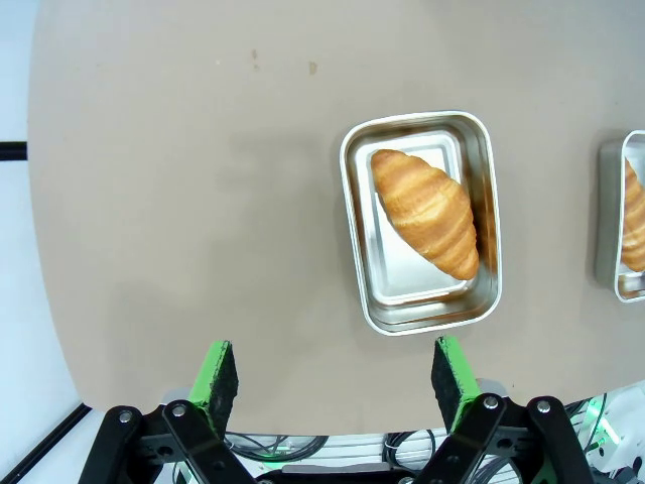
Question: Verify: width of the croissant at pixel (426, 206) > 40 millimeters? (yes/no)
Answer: yes

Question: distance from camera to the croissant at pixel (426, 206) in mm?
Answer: 292 millimeters

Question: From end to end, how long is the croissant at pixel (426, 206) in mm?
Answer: 129 millimeters

